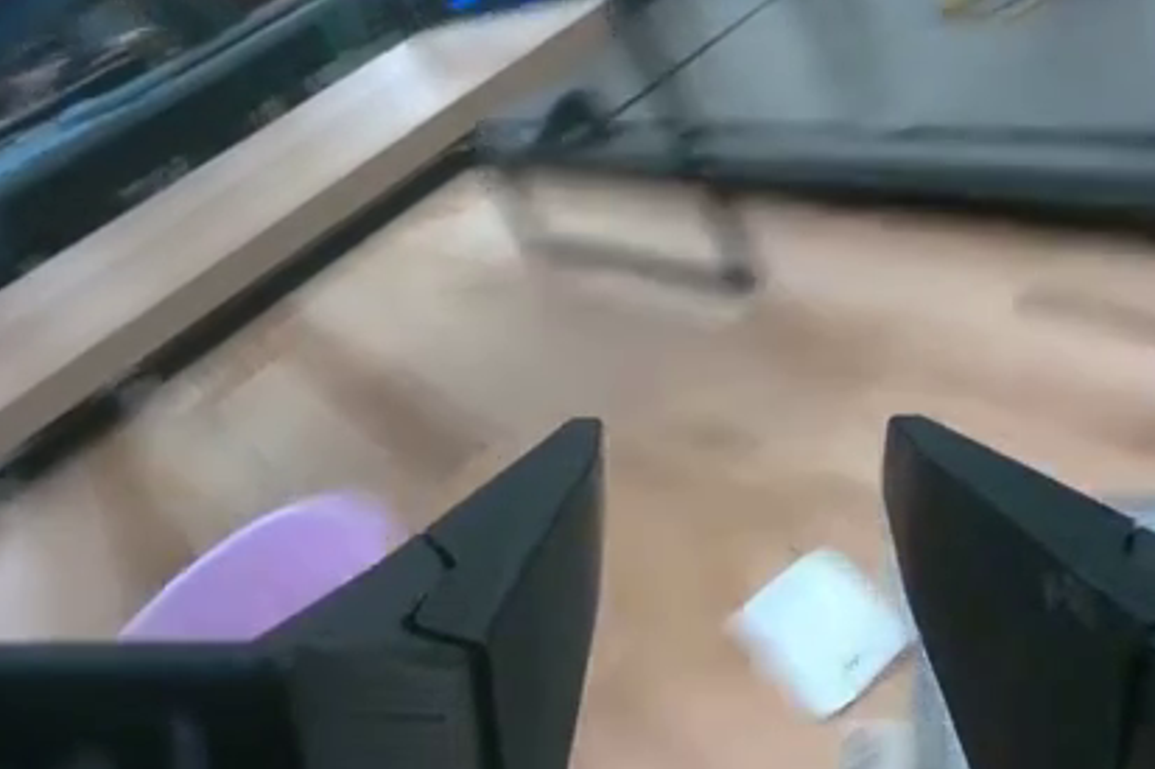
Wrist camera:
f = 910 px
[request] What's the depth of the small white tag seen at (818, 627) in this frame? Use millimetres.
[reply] Looks like 259 millimetres.
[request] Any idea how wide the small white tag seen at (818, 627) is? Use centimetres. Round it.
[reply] About 4 centimetres, judging by the image.
